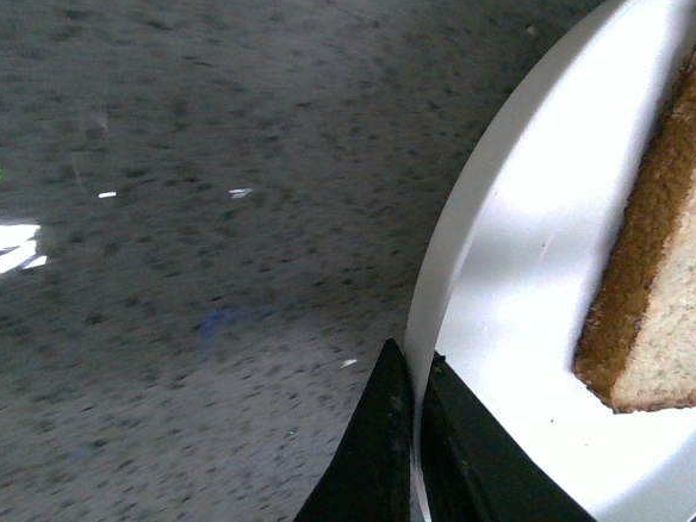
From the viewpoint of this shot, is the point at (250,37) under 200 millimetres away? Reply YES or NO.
YES
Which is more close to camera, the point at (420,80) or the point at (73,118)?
The point at (73,118)
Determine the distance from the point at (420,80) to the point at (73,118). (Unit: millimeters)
79 millimetres
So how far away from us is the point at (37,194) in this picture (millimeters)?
94 millimetres
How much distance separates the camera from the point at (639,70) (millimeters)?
107 millimetres
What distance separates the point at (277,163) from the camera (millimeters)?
111 millimetres
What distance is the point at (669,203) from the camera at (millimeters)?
112 millimetres
